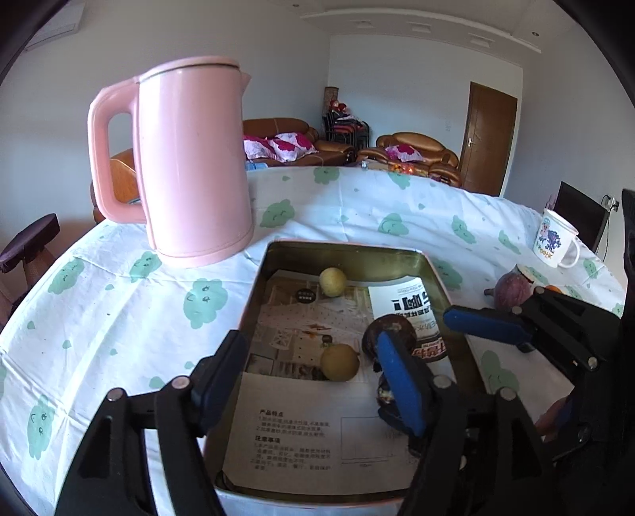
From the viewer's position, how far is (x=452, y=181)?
2727 mm

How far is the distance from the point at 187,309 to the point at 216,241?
8.7 centimetres

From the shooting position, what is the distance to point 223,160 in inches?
8.82

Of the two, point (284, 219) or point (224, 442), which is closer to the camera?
point (224, 442)

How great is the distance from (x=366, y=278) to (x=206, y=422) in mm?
204

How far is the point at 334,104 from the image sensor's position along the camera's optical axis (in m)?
3.536

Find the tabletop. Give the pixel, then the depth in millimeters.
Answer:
[119,302], 195 millimeters

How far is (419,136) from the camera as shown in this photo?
3.121m

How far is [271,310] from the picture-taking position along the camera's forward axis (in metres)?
0.206

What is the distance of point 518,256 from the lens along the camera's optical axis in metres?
0.319

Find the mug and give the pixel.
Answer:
[556, 242]

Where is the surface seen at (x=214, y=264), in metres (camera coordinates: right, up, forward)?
(-0.108, 0.007, 0.257)

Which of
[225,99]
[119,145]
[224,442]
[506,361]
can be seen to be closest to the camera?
[224,442]

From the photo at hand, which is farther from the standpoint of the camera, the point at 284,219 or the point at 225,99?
the point at 284,219

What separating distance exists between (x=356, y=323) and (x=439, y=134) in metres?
4.345

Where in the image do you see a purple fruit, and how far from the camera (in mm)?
[512,292], 185 mm

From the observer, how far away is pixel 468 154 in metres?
3.129

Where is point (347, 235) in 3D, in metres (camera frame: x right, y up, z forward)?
(0.050, 0.049, 0.325)

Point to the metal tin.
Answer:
[437, 274]

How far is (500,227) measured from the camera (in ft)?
1.221

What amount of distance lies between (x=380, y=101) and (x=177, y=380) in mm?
4641
